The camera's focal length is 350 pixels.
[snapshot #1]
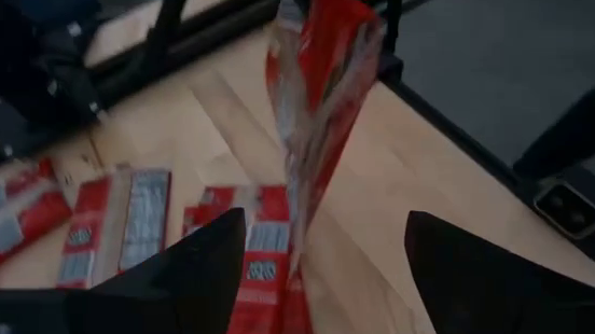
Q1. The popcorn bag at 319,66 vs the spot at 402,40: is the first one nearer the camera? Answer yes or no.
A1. Yes

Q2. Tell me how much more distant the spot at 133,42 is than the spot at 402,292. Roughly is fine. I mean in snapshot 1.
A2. About 23 centimeters

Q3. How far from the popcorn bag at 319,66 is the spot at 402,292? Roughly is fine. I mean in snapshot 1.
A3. About 24 centimeters

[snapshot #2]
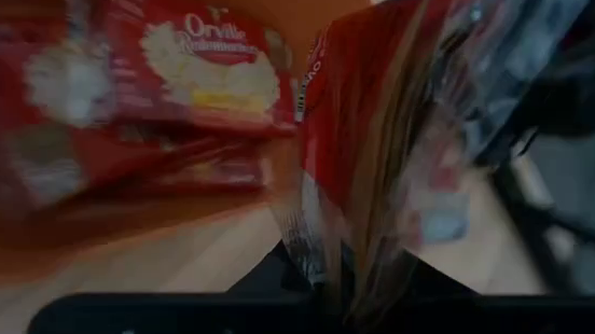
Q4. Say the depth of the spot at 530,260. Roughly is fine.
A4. About 60 centimeters

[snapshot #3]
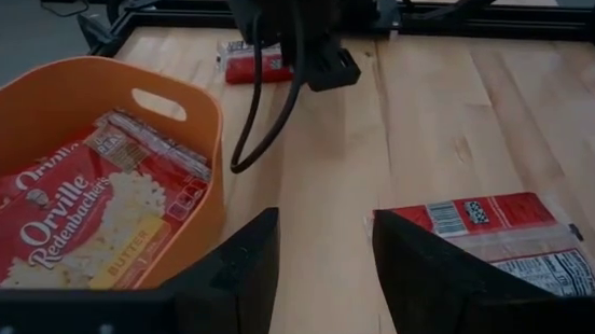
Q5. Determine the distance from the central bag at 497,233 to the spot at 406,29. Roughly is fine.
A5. About 36 centimeters

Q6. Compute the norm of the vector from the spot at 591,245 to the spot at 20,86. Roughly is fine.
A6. About 51 centimeters

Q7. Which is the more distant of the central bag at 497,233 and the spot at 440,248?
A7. The central bag at 497,233

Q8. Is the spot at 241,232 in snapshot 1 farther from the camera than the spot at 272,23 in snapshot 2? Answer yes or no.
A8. No

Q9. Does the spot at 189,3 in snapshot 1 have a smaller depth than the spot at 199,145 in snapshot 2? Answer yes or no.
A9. No

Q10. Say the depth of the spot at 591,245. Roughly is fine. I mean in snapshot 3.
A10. About 31 centimeters

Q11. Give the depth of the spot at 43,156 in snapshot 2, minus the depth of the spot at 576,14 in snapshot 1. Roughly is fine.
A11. -149 centimeters

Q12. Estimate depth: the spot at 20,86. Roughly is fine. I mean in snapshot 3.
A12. About 28 centimeters

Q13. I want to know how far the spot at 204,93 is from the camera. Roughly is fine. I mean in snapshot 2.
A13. About 23 centimeters

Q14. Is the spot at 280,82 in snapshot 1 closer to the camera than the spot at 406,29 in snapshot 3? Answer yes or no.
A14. Yes

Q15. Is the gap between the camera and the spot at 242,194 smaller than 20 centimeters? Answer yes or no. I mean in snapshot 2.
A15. No

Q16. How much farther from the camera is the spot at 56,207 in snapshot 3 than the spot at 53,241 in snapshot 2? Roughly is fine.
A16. 3 centimeters

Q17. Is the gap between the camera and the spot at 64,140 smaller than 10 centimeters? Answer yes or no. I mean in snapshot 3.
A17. No

